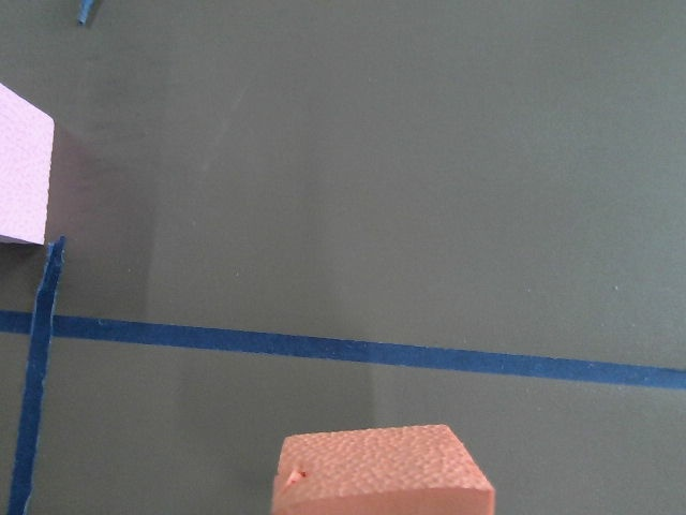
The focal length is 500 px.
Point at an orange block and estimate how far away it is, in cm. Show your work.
Pixel: (381, 472)
Edges: (278, 469), (480, 469)
Size in the image = 480 - 278 = 202 px
True size ≈ 5.7 cm
Depth = focal length × true size / size in the image = 500 × 5.7 / 202 = 14.1 cm
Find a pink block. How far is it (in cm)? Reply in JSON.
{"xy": [21, 172], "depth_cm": 21.6}
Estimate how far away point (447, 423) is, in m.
0.233
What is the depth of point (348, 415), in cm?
23.1
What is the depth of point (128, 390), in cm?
22.9
